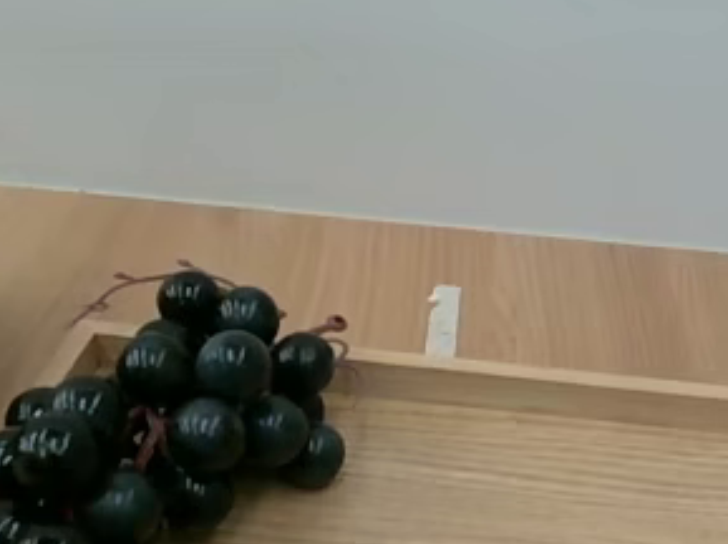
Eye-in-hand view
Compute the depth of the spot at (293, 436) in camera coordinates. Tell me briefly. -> Roughly 28.5 centimetres.
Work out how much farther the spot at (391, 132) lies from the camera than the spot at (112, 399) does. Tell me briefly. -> Close to 20.7 centimetres.
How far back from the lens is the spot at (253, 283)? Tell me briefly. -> Roughly 43.6 centimetres.
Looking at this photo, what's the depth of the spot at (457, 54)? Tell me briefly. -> Close to 44.8 centimetres.
